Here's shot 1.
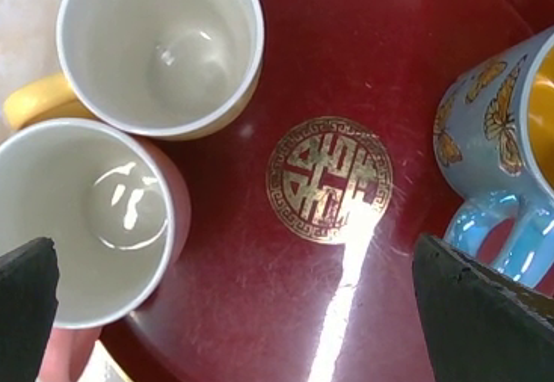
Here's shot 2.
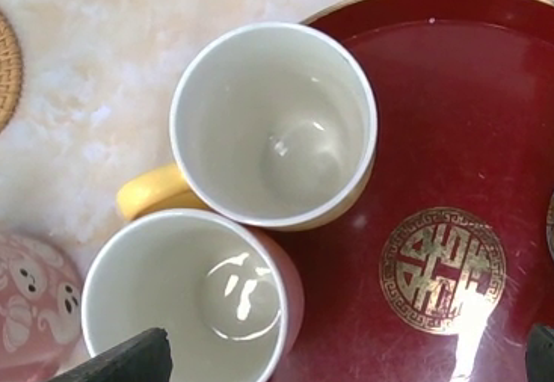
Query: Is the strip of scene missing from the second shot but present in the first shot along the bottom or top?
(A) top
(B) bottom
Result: B
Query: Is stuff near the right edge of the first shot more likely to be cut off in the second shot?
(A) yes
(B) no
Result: A
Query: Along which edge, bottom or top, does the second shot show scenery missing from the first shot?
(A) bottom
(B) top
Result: B
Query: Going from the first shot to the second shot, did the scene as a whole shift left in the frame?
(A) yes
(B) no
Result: B
